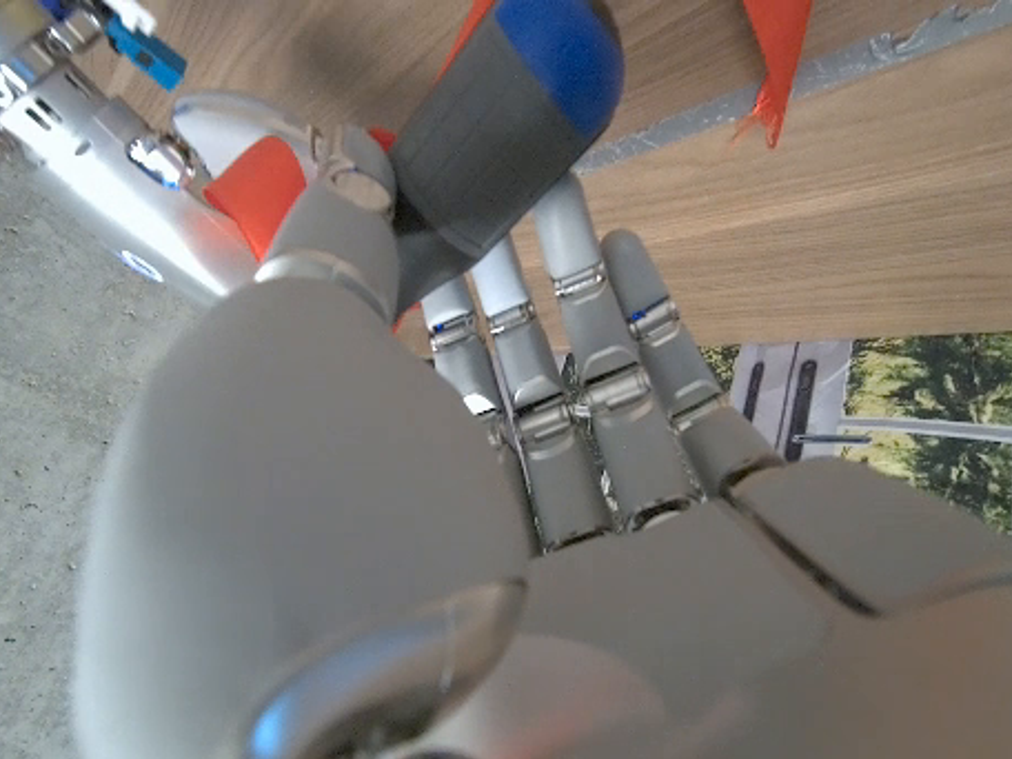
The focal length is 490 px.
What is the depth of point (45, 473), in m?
0.667
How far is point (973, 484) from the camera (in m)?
0.368
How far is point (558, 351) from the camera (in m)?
0.692
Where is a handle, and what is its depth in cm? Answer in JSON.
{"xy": [487, 134], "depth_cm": 11.0}
